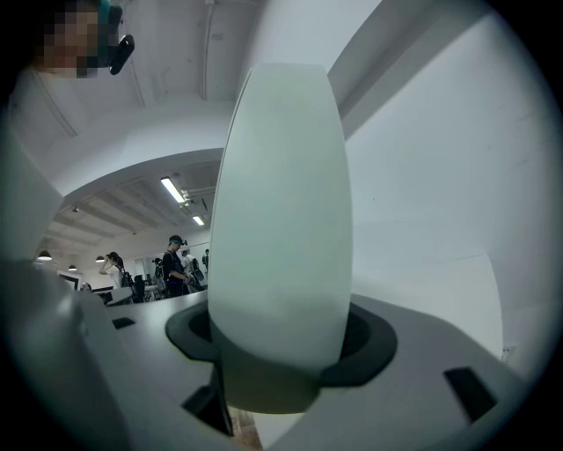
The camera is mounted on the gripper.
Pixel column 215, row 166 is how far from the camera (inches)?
104.5 inches.
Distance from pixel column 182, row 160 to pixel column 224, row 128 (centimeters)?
62.1 centimeters.
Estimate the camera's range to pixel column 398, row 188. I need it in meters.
0.365 meters.
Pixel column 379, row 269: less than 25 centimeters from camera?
No.
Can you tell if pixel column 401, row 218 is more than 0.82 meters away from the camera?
No.
